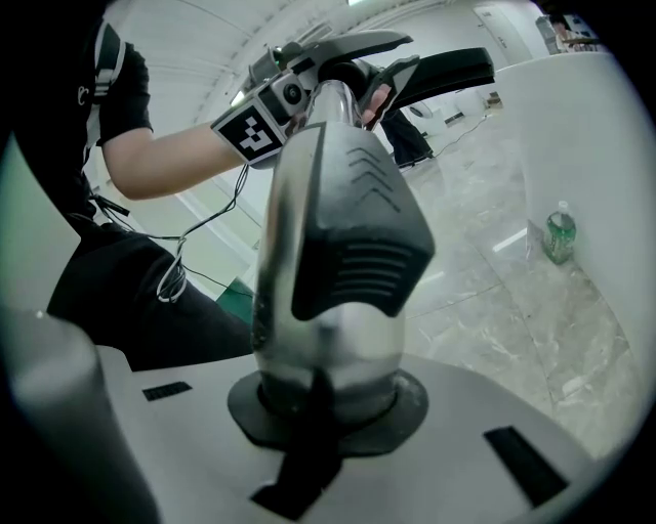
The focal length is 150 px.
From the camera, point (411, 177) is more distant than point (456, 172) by 545 mm.
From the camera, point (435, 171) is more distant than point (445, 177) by 190 mm.
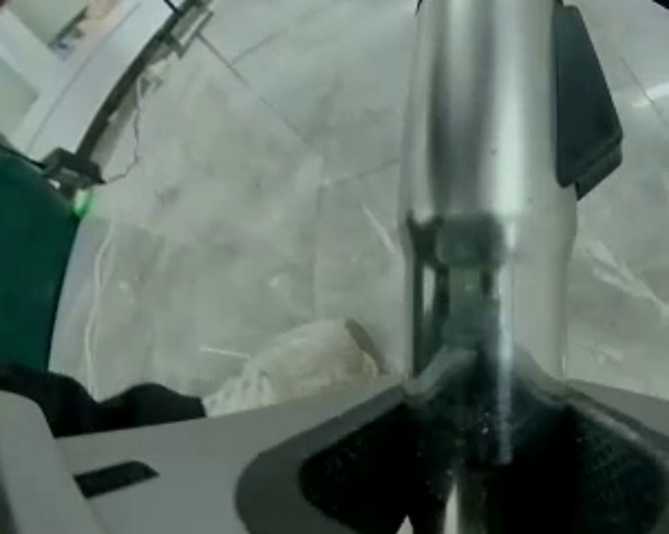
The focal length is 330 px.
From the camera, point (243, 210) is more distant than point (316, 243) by 136 mm.
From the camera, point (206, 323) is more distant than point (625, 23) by 294 mm.
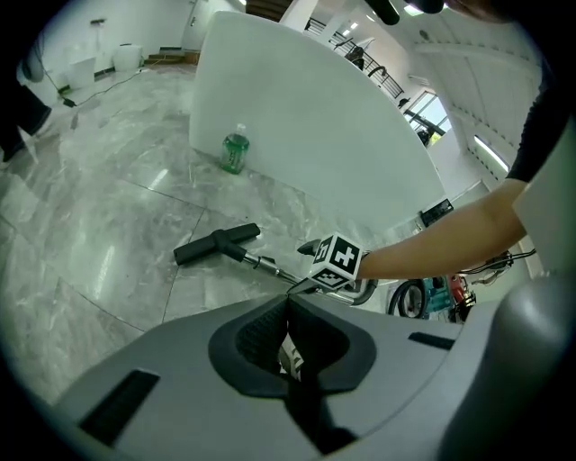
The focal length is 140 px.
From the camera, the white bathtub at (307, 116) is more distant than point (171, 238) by 70 mm.
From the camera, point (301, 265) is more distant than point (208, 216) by 88 mm.
